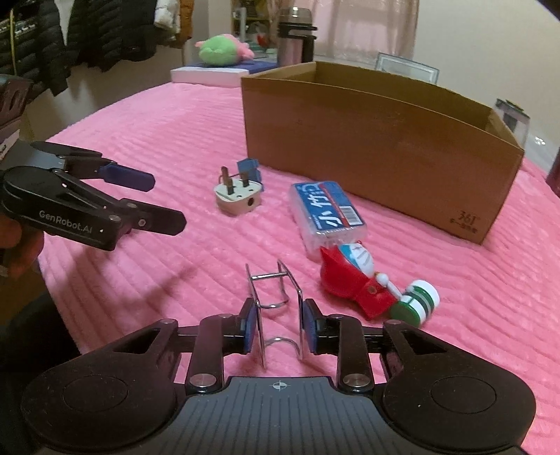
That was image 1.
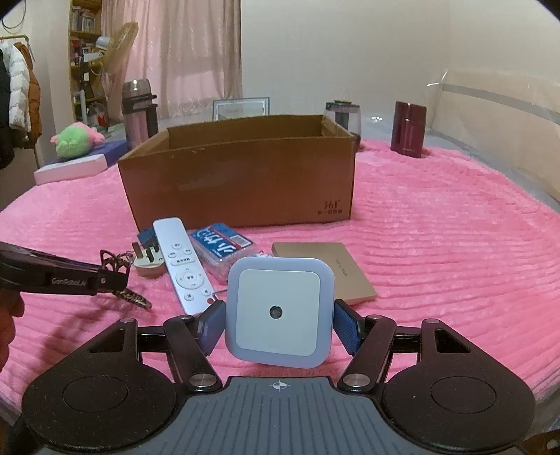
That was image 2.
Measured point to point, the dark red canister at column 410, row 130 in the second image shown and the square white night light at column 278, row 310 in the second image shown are 811 mm apart.
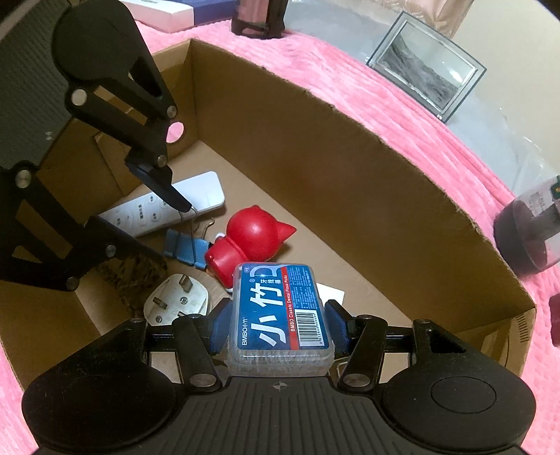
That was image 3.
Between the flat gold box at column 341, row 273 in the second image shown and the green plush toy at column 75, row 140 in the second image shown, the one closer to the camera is the flat gold box.
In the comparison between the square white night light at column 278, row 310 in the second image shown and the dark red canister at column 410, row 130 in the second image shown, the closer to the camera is the square white night light.
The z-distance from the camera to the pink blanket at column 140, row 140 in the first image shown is 436 mm.
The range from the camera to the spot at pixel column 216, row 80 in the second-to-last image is 1849 mm.
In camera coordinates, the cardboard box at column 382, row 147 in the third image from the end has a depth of 245 mm.
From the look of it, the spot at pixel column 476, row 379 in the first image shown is 46 mm from the camera.
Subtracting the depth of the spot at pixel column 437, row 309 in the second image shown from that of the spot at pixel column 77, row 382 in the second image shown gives -194 mm.
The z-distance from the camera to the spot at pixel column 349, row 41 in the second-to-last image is 1140 mm.
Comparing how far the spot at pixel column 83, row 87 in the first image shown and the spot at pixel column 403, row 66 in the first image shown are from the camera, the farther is the spot at pixel column 83, row 87 in the first image shown.
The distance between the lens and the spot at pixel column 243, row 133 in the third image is 207 mm.
